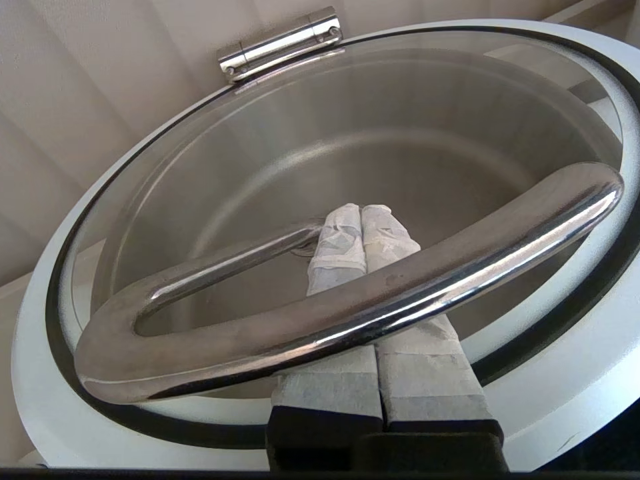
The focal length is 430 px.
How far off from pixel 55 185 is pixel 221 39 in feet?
0.719

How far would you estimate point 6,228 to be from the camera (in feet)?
1.459

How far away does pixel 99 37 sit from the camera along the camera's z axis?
0.362 meters

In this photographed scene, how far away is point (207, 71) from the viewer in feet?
1.336

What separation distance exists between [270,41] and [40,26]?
0.183 meters

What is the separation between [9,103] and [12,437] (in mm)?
291

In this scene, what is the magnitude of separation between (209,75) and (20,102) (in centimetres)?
16.3

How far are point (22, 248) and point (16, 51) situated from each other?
8.43 inches

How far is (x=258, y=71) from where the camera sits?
38.7 cm

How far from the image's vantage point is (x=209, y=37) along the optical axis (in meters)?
0.388

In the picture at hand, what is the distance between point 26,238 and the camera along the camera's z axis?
46.1 cm

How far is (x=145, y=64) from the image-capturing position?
38.6cm

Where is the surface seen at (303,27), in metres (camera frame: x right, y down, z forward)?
(-0.015, -0.192, 0.391)

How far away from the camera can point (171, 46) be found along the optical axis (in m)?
0.383

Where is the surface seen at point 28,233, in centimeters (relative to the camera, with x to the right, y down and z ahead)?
(-30.8, -0.7, 45.8)

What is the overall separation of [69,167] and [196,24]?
0.186 m

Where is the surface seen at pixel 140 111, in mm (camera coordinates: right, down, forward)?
(-170, -122, 412)

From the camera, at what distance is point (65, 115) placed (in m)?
0.393
